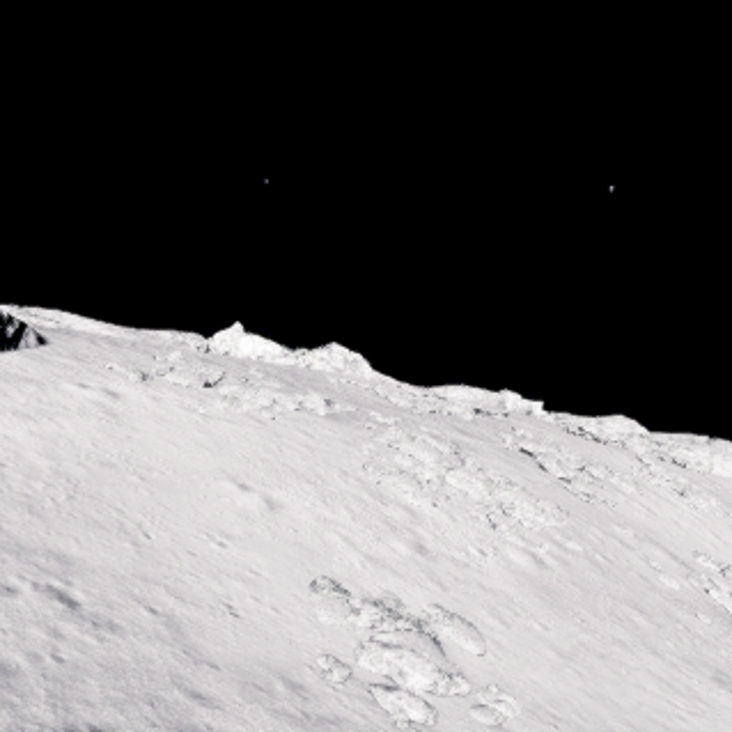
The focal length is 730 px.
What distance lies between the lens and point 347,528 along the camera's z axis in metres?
21.7

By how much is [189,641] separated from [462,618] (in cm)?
761

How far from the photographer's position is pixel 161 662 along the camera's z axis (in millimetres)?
12777

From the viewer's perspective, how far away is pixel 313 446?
2754cm

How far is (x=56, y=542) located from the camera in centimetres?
1594

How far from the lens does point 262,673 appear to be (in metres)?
13.5

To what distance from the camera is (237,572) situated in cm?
1723

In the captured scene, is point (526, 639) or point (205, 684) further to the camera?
point (526, 639)

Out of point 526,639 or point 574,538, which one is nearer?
point 526,639

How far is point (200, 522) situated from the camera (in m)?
19.2

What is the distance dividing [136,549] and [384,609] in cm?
595

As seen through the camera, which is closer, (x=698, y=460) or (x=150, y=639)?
(x=150, y=639)

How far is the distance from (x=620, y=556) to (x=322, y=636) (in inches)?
616

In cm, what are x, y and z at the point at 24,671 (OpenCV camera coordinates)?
(-533, 482, 1125)

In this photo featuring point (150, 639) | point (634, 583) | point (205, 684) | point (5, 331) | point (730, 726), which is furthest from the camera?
point (5, 331)

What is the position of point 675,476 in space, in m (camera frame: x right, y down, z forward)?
(19.20, 7.06, 45.04)

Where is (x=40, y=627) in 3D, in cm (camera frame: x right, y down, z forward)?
(-568, 462, 1261)

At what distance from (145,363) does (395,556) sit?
1659cm

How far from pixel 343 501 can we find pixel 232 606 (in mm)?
8071

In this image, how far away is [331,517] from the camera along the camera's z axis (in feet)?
72.5

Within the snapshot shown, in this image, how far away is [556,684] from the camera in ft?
56.2

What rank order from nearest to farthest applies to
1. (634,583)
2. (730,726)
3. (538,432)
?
(730,726)
(634,583)
(538,432)

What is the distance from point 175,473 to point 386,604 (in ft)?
25.3
